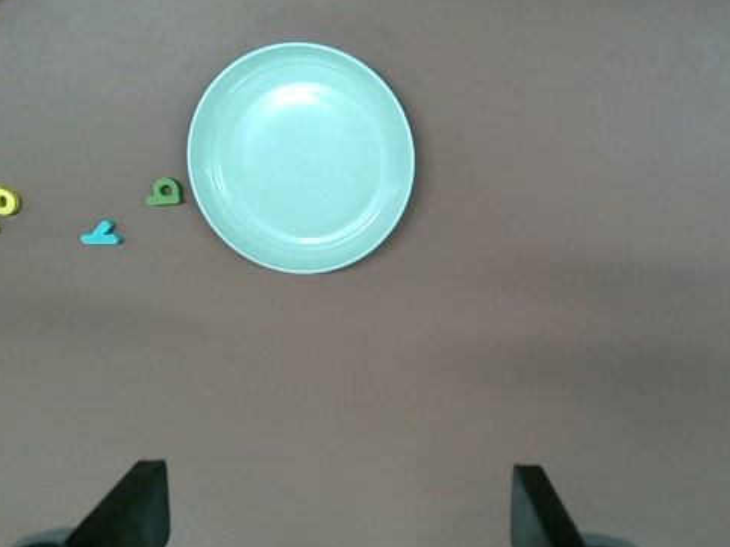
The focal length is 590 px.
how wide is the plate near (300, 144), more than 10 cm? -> Yes.
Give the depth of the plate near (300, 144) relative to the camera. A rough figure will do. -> About 53 cm.
